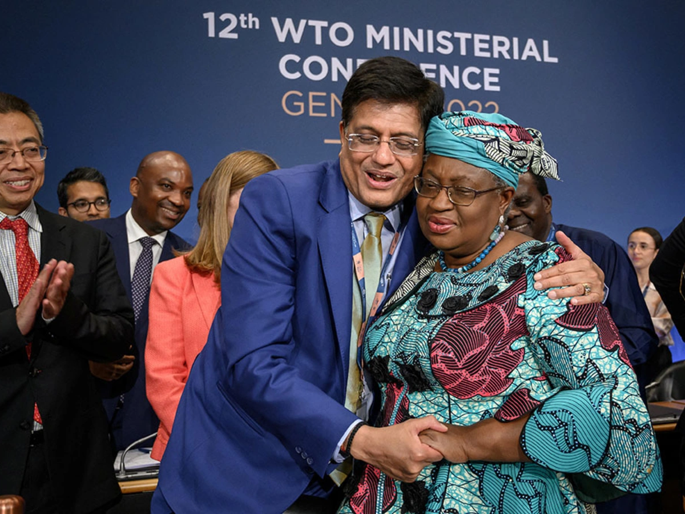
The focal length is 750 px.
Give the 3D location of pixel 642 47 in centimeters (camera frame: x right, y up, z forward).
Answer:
(234, 164, 599)

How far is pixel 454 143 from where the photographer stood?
5.76 ft

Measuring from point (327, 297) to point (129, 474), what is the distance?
1.34 m

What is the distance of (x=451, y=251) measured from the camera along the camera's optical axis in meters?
1.81

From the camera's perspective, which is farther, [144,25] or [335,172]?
[144,25]

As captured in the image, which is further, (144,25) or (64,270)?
(144,25)

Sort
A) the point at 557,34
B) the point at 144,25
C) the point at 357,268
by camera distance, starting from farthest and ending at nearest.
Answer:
the point at 557,34
the point at 144,25
the point at 357,268

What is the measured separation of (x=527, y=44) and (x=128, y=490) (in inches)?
174

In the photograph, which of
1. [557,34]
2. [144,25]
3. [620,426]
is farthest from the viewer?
[557,34]

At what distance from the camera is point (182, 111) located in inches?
195

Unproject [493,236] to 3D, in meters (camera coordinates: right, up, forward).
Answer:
(0.36, 0.05, 1.82)

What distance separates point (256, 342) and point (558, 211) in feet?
14.6

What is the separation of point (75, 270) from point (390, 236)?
1166mm

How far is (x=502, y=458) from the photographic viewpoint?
5.14 feet

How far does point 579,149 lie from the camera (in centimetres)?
582

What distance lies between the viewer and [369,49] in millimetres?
5285

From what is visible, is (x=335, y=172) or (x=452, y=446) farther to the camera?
(x=335, y=172)

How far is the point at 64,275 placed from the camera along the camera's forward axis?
2.18m

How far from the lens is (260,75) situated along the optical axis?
509 centimetres

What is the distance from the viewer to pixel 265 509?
1772 mm

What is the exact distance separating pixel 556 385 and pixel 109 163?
152 inches

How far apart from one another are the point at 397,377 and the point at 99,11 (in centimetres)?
391

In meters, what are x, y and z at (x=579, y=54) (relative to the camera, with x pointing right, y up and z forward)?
(1.80, 1.54, 5.81)
